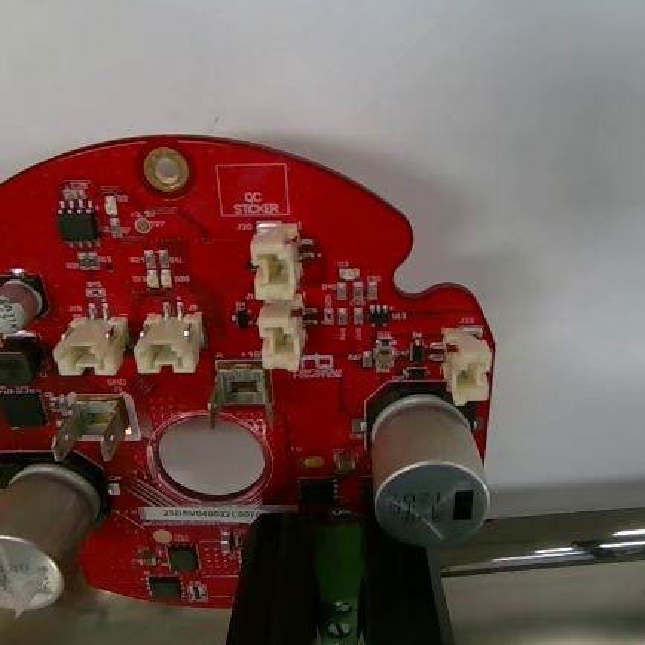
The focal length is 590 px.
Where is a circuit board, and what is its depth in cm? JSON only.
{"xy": [149, 290], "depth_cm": 9.1}
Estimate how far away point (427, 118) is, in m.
0.102
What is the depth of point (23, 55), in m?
0.095
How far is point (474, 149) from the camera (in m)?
0.105
